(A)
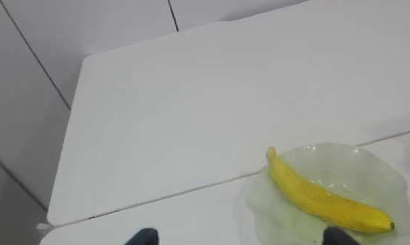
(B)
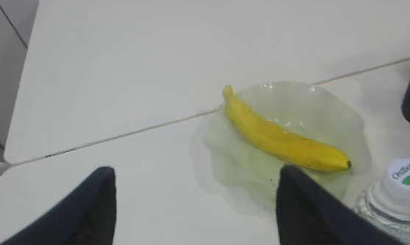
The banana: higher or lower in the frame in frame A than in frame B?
lower
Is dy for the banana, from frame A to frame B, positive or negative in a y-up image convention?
positive
